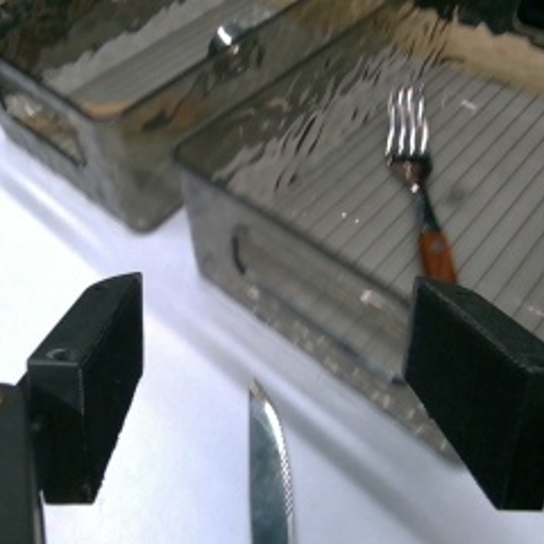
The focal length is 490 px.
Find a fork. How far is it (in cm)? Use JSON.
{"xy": [409, 157], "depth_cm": 28.5}
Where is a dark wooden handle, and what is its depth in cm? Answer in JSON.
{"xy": [436, 248], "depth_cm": 23.8}
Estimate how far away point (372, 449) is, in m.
0.195
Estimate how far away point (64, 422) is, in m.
0.069
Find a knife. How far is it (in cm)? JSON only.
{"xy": [270, 486], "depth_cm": 18.9}
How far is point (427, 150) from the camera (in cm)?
28.7
